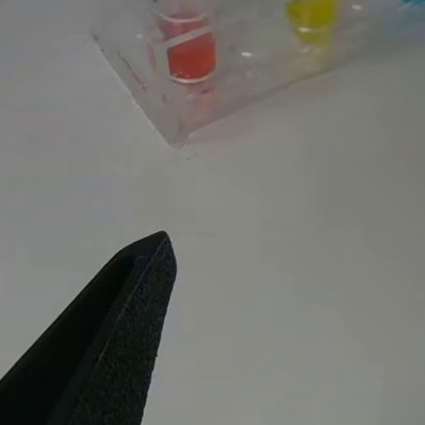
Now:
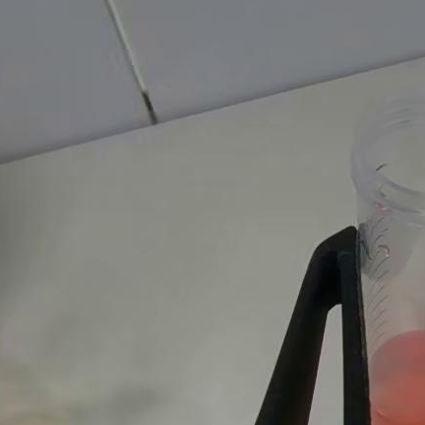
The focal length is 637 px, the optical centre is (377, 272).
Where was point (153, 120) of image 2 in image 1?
out of view
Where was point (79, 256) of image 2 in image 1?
out of view
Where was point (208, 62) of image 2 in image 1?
out of view
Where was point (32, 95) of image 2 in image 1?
out of view
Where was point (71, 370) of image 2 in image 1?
out of view
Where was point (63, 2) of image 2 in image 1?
out of view
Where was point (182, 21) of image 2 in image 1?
out of view
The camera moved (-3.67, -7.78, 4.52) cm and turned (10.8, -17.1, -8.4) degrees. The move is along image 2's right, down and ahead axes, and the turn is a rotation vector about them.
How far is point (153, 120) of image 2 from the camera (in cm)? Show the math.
Same point in image 1: out of view, so can't triangulate
Estimated depth ≈ 43.2 cm
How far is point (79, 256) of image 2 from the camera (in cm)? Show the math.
Same point in image 1: out of view, so can't triangulate
Estimated depth ≈ 37.1 cm
